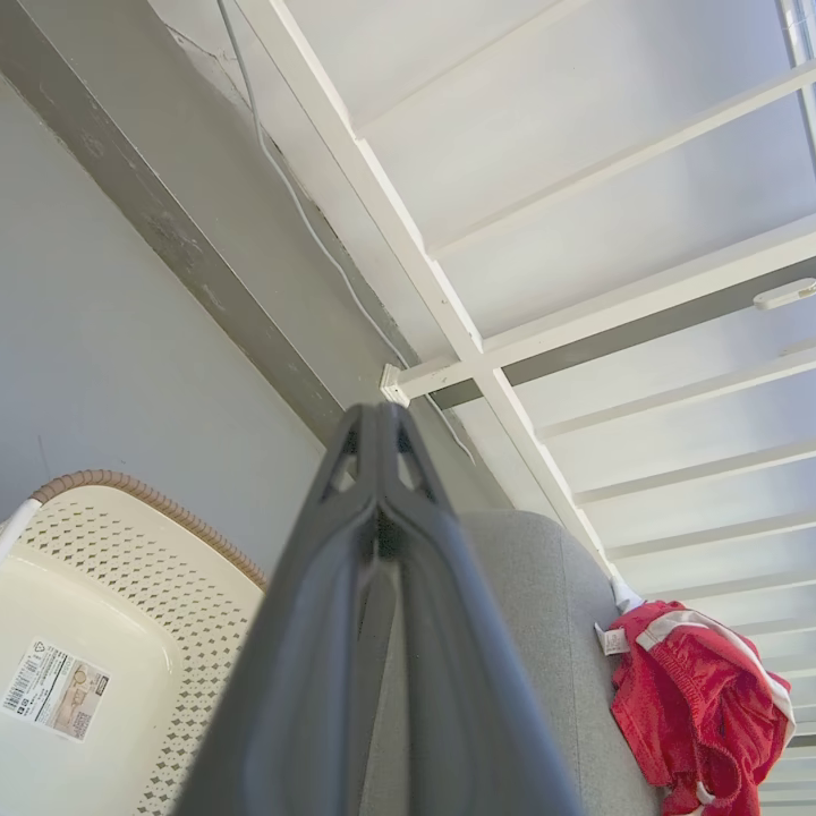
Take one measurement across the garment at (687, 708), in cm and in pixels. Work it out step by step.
Physical span ≈ 17.2 cm
Edges: (612, 708), (791, 708)
Span in pixels = 791 − 612 = 179 px
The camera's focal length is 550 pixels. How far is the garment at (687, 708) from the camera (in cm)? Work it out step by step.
Distance = focal length × physical span ÷ span in pixels = 550 × 17.2 ÷ 179 = 52.8 cm
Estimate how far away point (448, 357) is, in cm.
92.7
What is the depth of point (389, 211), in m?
0.748
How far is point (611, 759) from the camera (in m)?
0.518
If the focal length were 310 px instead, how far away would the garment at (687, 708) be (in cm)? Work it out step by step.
Distance = focal length × physical span ÷ span in pixels = 310 × 17.2 ÷ 179 = 29.8 cm
